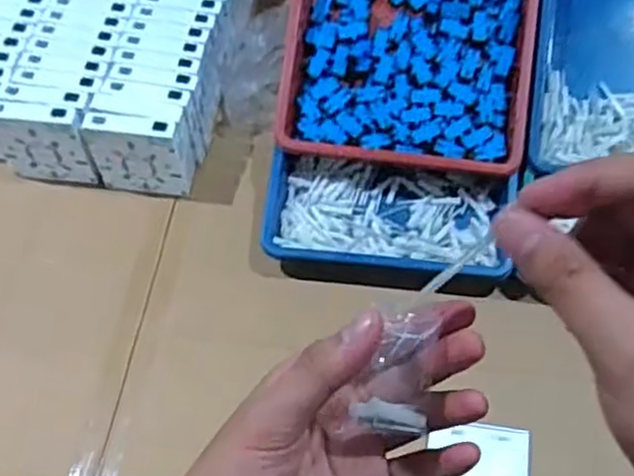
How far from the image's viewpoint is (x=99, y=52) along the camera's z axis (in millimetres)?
736

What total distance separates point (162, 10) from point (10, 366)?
38.6 centimetres

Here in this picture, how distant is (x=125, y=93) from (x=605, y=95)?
0.459 metres

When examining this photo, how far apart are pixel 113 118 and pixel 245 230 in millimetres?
158

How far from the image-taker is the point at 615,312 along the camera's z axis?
0.755ft

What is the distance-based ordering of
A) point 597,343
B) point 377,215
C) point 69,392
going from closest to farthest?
point 597,343, point 69,392, point 377,215

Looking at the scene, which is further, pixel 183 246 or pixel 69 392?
pixel 183 246

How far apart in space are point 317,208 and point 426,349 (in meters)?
0.400

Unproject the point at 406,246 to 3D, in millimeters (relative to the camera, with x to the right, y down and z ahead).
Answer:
(86, 11, 670)

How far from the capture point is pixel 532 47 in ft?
2.221

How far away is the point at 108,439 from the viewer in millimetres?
596

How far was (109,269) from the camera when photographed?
0.690m

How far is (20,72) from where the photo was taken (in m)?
0.720

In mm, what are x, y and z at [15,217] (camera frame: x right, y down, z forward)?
(-302, -16, 737)

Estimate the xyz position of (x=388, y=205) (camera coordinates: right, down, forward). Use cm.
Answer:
(7.1, -2.9, 69.7)

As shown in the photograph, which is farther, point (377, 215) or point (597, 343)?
point (377, 215)

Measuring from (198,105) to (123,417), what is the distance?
1.026ft

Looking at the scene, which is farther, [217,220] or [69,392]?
[217,220]

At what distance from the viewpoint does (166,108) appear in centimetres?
68.9

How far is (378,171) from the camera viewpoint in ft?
2.330

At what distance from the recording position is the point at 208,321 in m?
0.660

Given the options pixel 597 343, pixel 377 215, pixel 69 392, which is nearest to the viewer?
pixel 597 343

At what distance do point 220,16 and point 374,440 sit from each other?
1.878ft
